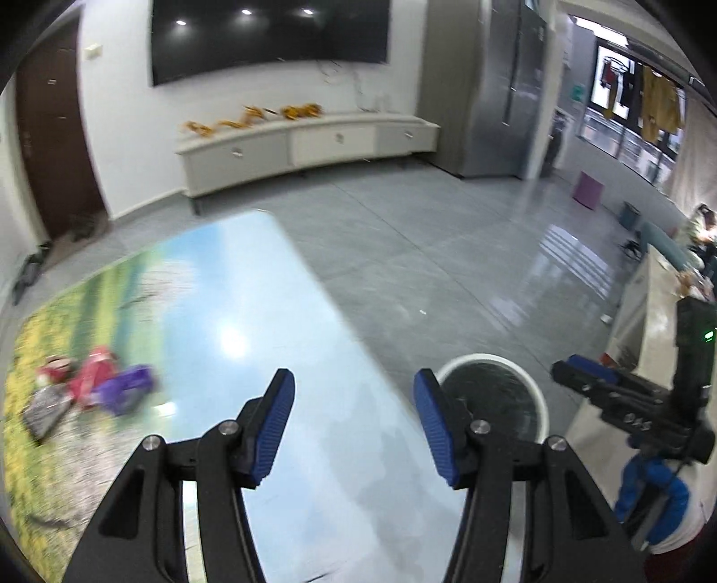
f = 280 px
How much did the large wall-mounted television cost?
The photo can't show what the television cost.
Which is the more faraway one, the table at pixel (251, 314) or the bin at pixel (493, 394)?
the bin
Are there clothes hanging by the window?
Yes, several clothes are hanging by the window.
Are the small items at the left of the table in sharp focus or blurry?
Blurry
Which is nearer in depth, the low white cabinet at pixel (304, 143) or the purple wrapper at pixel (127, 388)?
the purple wrapper
